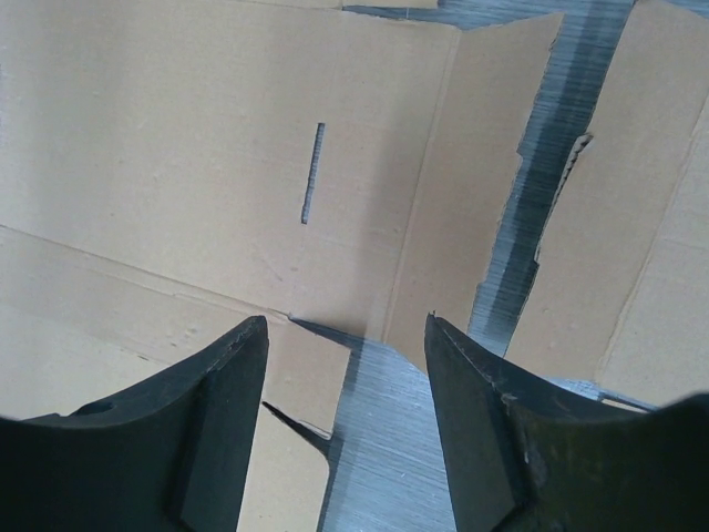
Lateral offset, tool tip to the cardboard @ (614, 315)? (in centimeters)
Right: 13.9 cm.
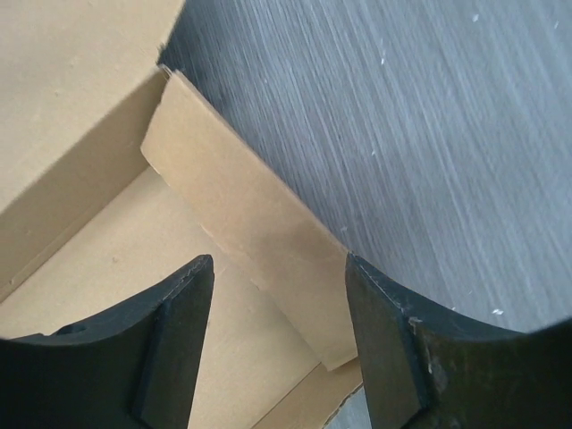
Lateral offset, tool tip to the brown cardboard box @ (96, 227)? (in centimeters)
Left: 12.7 cm.
